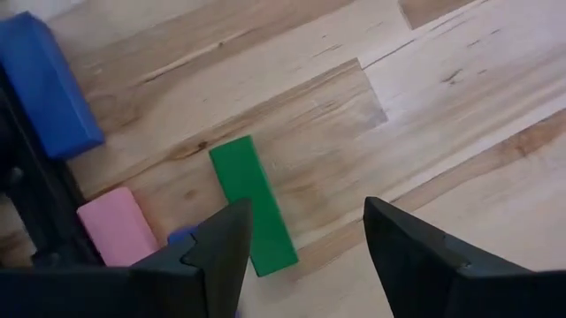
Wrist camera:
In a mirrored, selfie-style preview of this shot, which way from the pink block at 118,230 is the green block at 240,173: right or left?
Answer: Left.
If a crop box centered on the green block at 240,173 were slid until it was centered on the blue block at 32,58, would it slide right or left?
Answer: Left.
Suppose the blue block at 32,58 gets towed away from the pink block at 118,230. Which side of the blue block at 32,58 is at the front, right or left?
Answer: Left.
